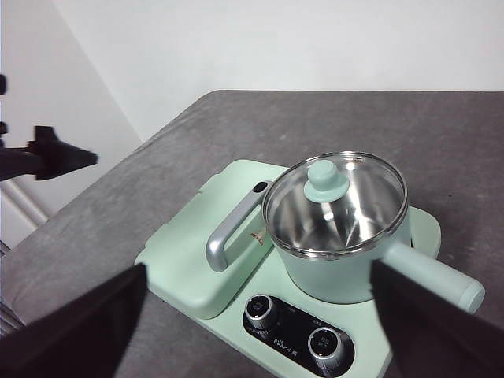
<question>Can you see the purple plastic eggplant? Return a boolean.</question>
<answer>false</answer>
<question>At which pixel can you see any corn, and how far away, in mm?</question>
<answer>I can't spot any corn.</answer>
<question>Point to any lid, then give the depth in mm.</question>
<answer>(335, 201), 365mm</answer>
